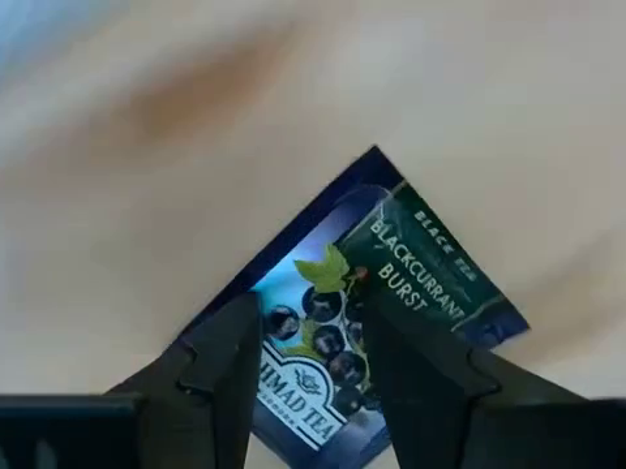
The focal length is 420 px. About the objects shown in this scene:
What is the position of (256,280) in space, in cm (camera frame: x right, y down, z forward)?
(-1.4, 1.1, 10.1)

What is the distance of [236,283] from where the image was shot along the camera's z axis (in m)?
0.099

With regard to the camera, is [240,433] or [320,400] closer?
[240,433]

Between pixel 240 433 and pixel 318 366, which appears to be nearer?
pixel 240 433

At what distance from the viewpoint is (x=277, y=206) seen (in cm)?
9.4

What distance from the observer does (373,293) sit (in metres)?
0.105

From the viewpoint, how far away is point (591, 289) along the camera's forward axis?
0.364 feet

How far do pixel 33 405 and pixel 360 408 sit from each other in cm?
9.4

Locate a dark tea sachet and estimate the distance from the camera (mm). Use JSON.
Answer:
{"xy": [382, 313], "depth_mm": 92}

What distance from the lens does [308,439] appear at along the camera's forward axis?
0.115 meters

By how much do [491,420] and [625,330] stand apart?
0.083m

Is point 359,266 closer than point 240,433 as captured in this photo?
No

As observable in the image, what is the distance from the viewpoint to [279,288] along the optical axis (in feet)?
0.335

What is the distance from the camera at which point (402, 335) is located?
0.082 metres

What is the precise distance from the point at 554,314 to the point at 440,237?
38 millimetres

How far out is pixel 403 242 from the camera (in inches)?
4.02

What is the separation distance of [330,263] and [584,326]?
0.068 metres

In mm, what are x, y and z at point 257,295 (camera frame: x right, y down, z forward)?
(-13, 14, 97)
